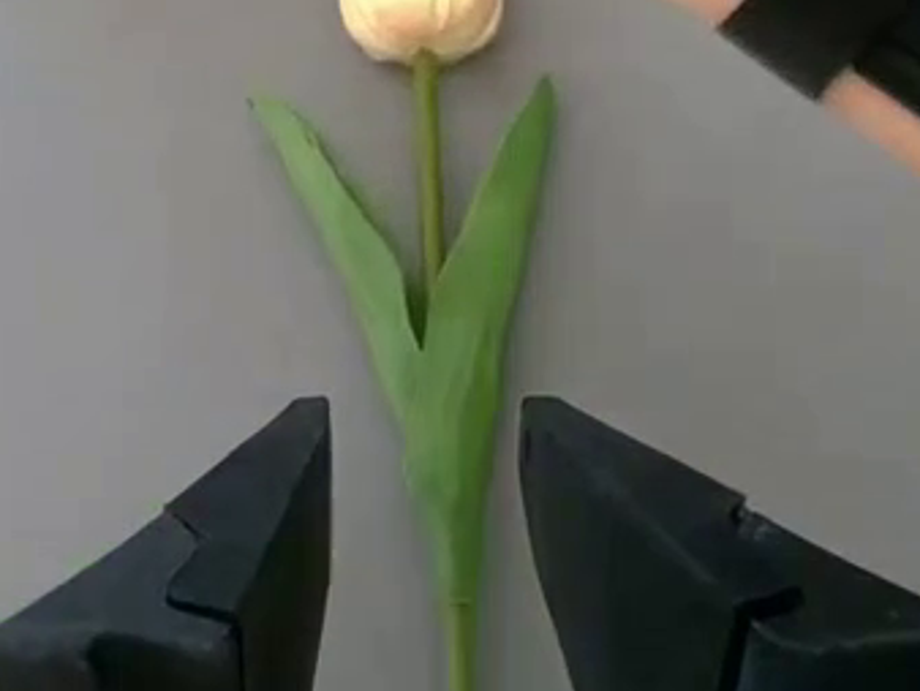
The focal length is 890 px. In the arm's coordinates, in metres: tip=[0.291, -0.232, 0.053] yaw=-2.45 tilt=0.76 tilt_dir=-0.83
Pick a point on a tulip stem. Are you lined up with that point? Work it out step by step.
Tulip stem: pixel (445, 515)
Where the gripper would land, going straight down: (420, 521)
Offset right in the picture ≈ 0.004 m
Offset up in the picture ≈ 0.000 m
Picture right, in the arm's axes = (cos(yaw), sin(yaw)) = (cos(-2.45), sin(-2.45)) = (-0.770, -0.638)
Picture up, in the arm's axes = (-sin(yaw), cos(yaw)) = (0.638, -0.770)
Move = offset right × picture right + offset up × picture up = 0.004 × (-0.770, -0.638) + 0.000 × (0.638, -0.770) = (-0.003, -0.003) m
Goal = tip + move = (0.291, -0.232) + (-0.003, -0.003) = (0.288, -0.235) m
Length of the move = √((-0.003)² + (-0.003)²) = 0.004 m
Lined up (within 0.02 m)? 0.004 < 0.02, so yes
